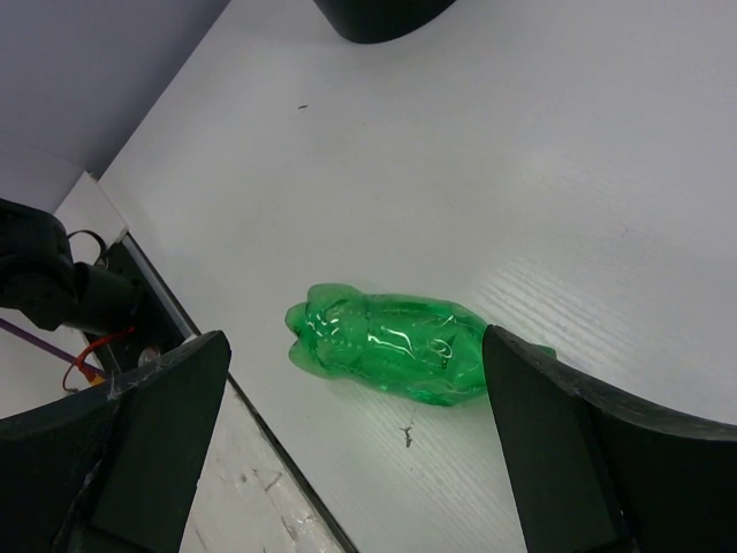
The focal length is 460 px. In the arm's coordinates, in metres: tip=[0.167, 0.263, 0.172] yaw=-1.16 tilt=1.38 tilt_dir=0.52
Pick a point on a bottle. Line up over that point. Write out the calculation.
Bottle: at (410, 346)
Where the gripper would land: (489, 414)
Error right in the image ≈ -0.027 m
Error up in the image ≈ 0.033 m
Image right, in the arm's axes = (cos(yaw), sin(yaw)) = (cos(-1.16), sin(-1.16)) = (0.399, -0.917)
Image up, in the arm's axes = (-sin(yaw), cos(yaw)) = (0.917, 0.399)
Move = error right · image right + error up · image up = -0.027 · (0.399, -0.917) + 0.033 · (0.917, 0.399) = (0.019, 0.038) m
Target = tip + move = (0.167, 0.263) + (0.019, 0.038) = (0.186, 0.301) m
Length of the move = √(0.019² + 0.038²) = 0.042 m
Lined up before the move (within 0.02 m)? 0.042 ≥ 0.02, so no
